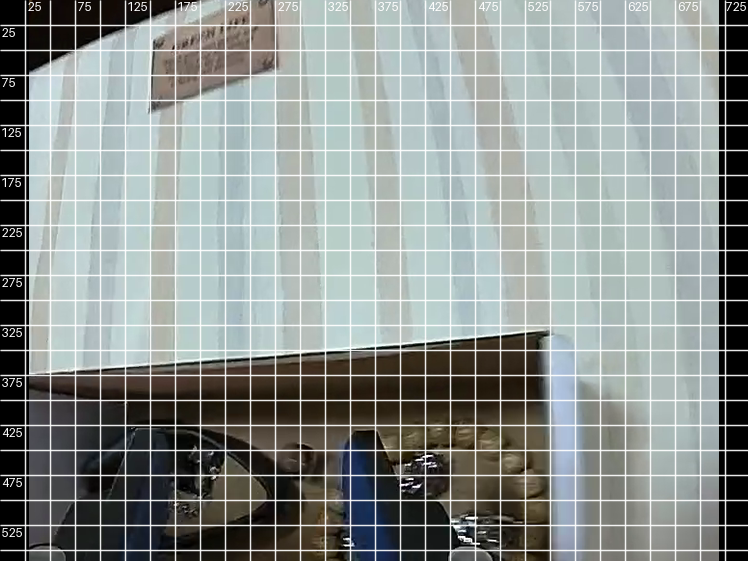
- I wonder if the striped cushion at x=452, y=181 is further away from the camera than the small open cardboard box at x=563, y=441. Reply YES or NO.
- YES
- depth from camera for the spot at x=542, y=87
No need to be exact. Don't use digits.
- twenty-one centimetres
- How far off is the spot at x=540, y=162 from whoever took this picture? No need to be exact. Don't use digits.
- twenty-one centimetres
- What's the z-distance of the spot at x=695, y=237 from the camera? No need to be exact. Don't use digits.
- eighteen centimetres
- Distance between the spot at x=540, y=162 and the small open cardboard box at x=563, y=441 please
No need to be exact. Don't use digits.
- twelve centimetres
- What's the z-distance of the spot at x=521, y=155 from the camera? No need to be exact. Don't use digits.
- twenty-one centimetres
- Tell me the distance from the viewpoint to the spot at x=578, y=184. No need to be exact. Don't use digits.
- twenty centimetres
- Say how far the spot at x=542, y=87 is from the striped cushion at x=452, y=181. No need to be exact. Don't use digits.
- five centimetres
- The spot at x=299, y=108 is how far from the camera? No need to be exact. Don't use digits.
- twenty-five centimetres
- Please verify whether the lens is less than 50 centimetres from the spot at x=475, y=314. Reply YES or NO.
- YES
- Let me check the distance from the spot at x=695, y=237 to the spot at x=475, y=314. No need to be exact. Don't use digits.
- eight centimetres
